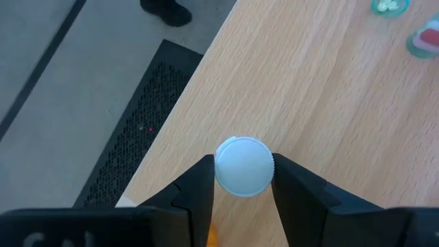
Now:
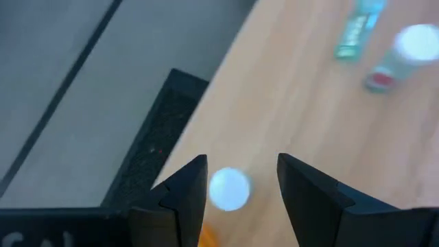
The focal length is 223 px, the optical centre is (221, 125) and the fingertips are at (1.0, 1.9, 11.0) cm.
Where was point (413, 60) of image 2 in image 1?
out of view
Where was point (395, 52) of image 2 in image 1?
out of view
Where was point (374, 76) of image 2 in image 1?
[423, 33]
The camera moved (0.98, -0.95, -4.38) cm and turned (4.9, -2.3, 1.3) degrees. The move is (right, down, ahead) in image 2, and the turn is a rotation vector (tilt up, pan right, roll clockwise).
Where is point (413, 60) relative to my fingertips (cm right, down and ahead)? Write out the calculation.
Match in image 1: out of view, so can't triangulate
Depth ≈ 14.5 cm
Right of the camera = (x - centre x) · depth / focal length = (413 - 221) · 14.5 / 223 = 12.5 cm
Down from the camera = (y - centre y) · depth / focal length = (60 - 125) · 14.5 / 223 = -4.2 cm
Offset = (right, down, depth) - fingertips = (12.5, -4.2, 14.5) - (1.0, 1.9, 11.0) = (11.5, -6.1, 3.5) cm
Between the fingers? no
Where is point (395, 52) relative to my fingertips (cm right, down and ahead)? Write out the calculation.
Match in image 1: out of view, so can't triangulate
Depth ≈ 14.8 cm
Right of the camera ≈ 11.7 cm
Down from the camera ≈ -4.9 cm
Offset = (right, down, depth) - fingertips = (11.7, -4.9, 14.8) - (1.0, 1.9, 11.0) = (10.7, -6.8, 3.8) cm
Between the fingers? no
